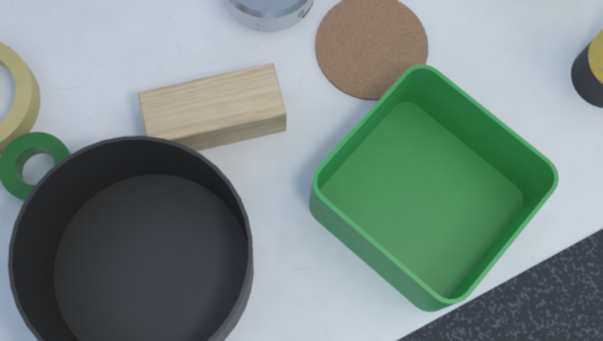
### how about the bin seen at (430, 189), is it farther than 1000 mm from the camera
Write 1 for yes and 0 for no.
0

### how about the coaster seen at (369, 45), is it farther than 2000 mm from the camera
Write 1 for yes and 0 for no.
0

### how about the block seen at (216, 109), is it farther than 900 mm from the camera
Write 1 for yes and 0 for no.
0

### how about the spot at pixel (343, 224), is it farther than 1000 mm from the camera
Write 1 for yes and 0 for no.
0

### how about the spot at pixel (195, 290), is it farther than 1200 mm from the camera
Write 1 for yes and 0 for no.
0

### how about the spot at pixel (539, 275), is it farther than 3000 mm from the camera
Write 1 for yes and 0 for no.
0

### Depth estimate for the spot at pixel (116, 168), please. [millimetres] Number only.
605

